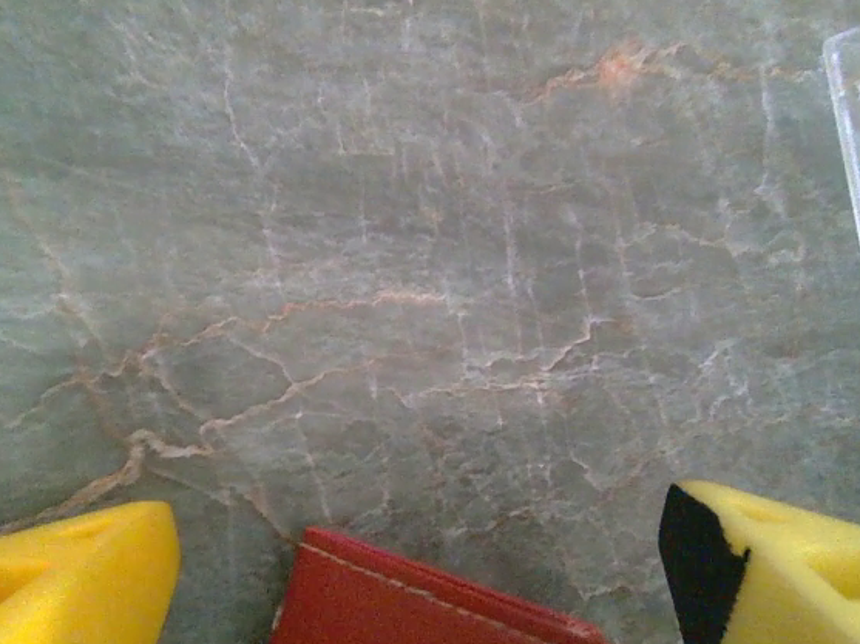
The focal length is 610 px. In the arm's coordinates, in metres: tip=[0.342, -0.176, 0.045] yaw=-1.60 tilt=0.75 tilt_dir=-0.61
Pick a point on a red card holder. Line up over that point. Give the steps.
Red card holder: at (360, 603)
Going straight down, the gripper lands at: (344, 485)
Offset right in the image ≈ -0.001 m
Offset up in the image ≈ -0.018 m
Image right, in the arm's axes = (cos(yaw), sin(yaw)) = (cos(-1.60), sin(-1.60)) = (-0.029, -1.000)
Image up, in the arm's axes = (-sin(yaw), cos(yaw)) = (1.000, -0.029)
Move = offset right * image right + offset up * image up = -0.001 * (-0.029, -1.000) + (-0.018) * (1.000, -0.029) = (-0.018, 0.002) m
Goal = tip + move = (0.342, -0.176) + (-0.018, 0.002) = (0.324, -0.174) m
Distance to move = sqrt((-0.018)^2 + 0.002^2) = 0.018 m
Lined up to begin with (within 0.02 m)? 0.018 < 0.02, so yes
